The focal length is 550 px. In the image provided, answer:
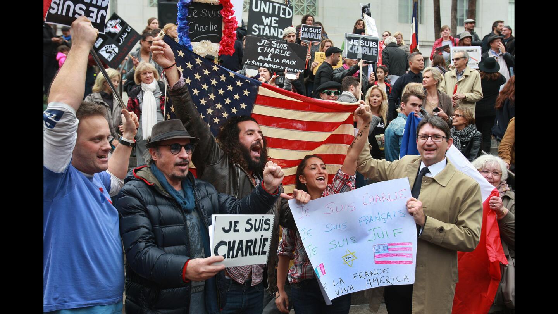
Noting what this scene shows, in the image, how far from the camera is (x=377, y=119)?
8055 mm

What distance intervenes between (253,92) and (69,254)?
249 centimetres

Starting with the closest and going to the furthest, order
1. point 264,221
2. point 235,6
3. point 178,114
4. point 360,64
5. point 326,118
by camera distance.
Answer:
1. point 264,221
2. point 178,114
3. point 326,118
4. point 360,64
5. point 235,6

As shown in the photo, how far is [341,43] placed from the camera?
24281 millimetres

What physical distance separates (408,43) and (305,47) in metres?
20.5

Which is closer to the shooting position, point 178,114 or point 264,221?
point 264,221

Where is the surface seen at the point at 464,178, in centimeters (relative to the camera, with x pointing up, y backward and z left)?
(-17, -432, -146)

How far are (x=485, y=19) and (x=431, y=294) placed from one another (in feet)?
83.4

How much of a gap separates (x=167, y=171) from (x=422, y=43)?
24278 mm

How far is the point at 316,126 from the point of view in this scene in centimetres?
532

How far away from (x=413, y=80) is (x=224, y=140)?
21.6 feet

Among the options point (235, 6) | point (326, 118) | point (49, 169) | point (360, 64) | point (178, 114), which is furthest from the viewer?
point (235, 6)

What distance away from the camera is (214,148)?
433 centimetres

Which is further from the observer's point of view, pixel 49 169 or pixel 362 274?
pixel 362 274

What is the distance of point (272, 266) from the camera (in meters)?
4.18

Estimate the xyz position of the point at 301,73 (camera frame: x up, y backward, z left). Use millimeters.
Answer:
(1608, -10562, -436)

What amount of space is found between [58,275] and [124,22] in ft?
19.6

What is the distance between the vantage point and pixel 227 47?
5.52 metres

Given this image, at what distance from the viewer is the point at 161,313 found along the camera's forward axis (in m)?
3.38

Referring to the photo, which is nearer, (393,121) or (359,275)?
(359,275)

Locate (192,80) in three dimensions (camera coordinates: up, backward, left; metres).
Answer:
(0.67, -4.86, 0.77)

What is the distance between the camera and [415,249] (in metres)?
4.15

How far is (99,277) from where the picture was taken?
10.6 feet
